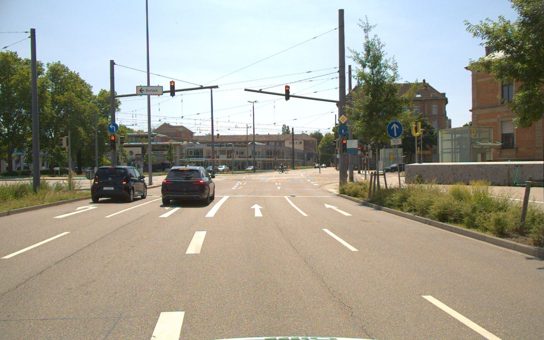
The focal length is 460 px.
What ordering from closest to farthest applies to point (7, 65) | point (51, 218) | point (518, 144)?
point (51, 218) → point (518, 144) → point (7, 65)

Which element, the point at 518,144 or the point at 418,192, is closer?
the point at 418,192

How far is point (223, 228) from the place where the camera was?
36.8 feet

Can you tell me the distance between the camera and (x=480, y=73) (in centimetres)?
979

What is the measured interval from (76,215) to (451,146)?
111 feet

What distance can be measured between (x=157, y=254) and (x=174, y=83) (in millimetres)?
20122

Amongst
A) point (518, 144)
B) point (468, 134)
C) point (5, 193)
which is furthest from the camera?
point (518, 144)

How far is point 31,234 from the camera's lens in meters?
10.1

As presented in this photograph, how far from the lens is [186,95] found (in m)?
32.2

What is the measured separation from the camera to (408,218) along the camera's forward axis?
13.8m

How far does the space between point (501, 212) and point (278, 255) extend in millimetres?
5138

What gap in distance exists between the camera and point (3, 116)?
74.2m

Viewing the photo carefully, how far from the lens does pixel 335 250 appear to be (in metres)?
8.57

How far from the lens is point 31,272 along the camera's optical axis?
6.48 metres

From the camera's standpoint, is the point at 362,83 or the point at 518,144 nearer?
the point at 362,83

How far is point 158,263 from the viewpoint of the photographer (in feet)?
23.8

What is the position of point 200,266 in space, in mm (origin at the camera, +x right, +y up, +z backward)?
(-1181, -1465, -7109)

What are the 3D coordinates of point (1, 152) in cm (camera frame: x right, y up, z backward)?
(-4256, 219, -7091)

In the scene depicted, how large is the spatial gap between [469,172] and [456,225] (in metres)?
19.4

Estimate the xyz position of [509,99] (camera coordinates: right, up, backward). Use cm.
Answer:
(463, 129, -908)

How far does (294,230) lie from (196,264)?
4395 millimetres

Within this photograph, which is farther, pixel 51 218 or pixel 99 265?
pixel 51 218

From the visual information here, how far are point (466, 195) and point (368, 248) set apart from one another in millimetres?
4707
